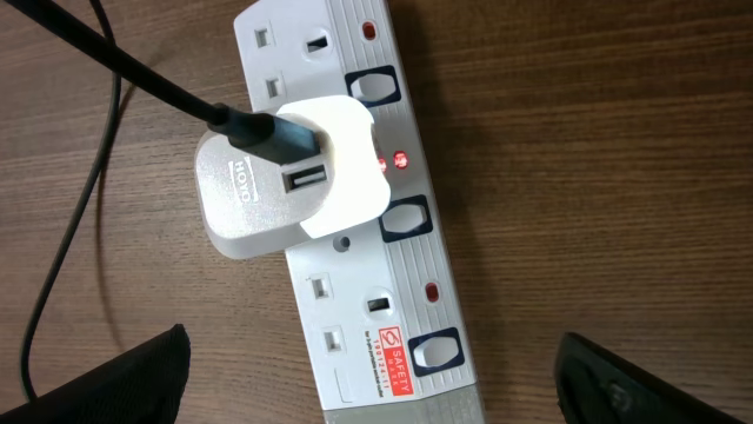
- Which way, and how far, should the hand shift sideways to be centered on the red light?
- 1.1 cm right
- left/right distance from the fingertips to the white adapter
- 2.8 cm left
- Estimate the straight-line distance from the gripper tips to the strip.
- roughly 6.0 cm
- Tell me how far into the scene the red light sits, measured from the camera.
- roughly 15.3 cm
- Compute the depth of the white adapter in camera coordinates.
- roughly 12.5 cm
